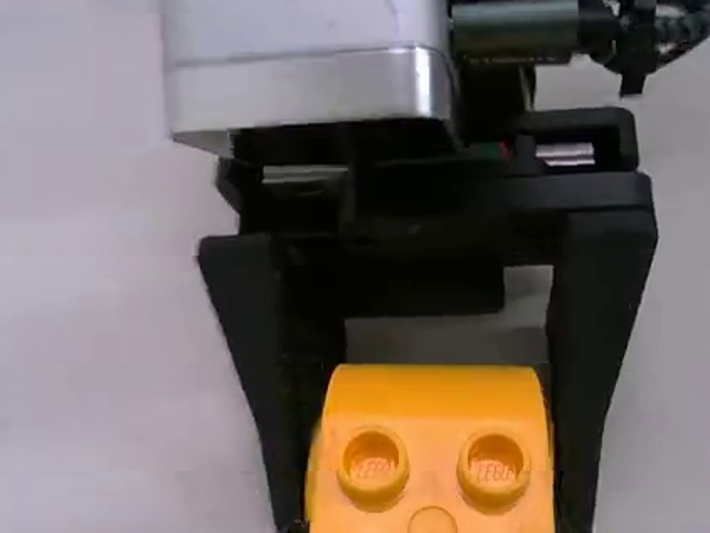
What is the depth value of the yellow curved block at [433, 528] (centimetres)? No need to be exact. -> 8 cm
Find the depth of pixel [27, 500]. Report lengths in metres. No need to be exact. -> 0.19 m
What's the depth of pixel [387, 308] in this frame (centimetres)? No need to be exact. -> 19 cm
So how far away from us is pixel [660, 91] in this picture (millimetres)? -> 287 mm
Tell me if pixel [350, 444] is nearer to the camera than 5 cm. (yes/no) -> No
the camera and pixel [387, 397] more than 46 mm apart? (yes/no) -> Yes
